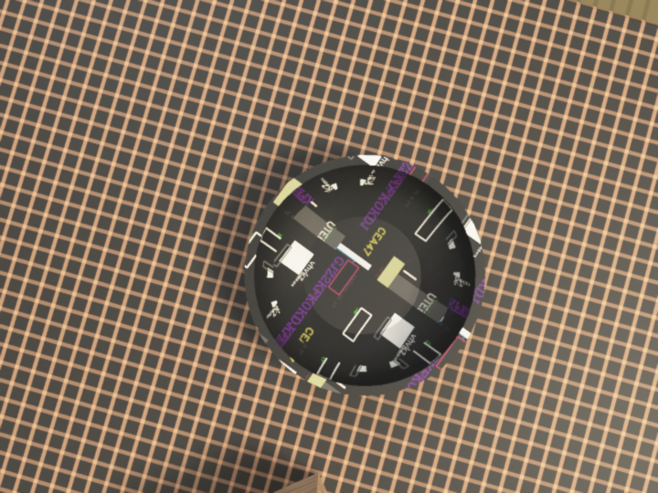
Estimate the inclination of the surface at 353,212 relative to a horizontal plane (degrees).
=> 35
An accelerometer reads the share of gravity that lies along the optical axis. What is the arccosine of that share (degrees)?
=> 3
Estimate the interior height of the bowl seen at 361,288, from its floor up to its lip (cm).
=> 2.9
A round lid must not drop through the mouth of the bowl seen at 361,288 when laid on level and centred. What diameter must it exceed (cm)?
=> 10.5
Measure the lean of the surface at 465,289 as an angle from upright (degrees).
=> 26
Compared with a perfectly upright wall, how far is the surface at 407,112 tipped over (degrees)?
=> 90
